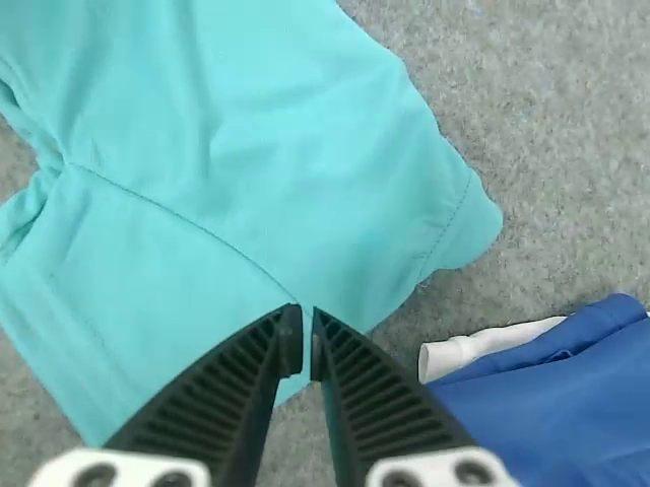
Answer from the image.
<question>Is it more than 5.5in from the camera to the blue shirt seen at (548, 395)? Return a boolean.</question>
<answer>True</answer>
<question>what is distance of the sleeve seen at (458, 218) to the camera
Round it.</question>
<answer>9in</answer>
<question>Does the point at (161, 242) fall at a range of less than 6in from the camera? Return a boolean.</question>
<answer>False</answer>
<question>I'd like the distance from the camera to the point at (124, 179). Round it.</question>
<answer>8in</answer>
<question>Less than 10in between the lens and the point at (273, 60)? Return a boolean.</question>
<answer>True</answer>
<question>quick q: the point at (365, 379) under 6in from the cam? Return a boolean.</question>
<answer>True</answer>
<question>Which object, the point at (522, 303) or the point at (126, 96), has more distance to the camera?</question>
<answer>The point at (522, 303)</answer>
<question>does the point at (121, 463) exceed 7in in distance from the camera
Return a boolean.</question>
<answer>False</answer>
